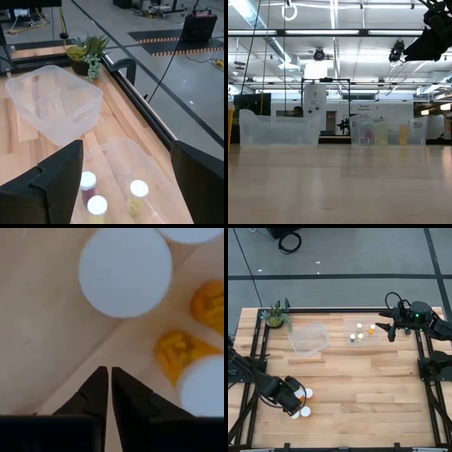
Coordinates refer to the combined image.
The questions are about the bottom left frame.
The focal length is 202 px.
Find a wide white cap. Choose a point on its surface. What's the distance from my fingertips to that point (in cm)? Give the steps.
Where the fingertips would meet: pixel (111, 377), depth: about 11.0 cm
Wide white cap: pixel (126, 270), depth: about 8.5 cm
Forward = object depth - fingertip depth = 8.5 - 11.0 = -2.5 cm
Right of the fingertips: about 0.4 cm
Down from the fingertips: about -4.9 cm
Straight-line distance = sqrt(forward^2 + right^2 + down^2) = sqrt((-2.5)^2 + 0.4^2 + (-4.9)^2) = 5.5 cm
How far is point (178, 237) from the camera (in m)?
0.08
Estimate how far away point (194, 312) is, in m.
0.16
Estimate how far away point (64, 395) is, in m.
0.18
